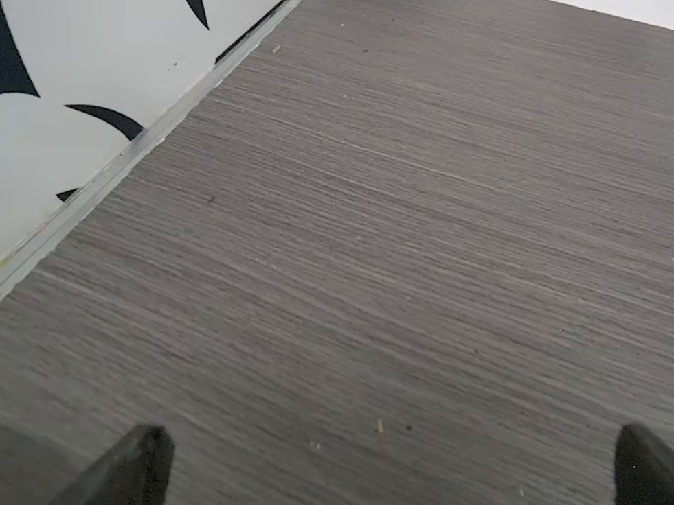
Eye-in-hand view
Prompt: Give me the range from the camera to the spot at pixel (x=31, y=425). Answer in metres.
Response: 0.179 m

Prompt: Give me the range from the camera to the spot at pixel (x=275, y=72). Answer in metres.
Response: 0.299 m

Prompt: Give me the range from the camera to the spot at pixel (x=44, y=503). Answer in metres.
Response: 0.165 m

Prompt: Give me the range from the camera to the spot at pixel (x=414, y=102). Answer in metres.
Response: 0.281 m

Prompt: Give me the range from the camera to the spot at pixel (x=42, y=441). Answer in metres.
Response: 0.176 m

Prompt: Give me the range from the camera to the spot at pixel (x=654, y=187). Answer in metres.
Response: 0.236 m

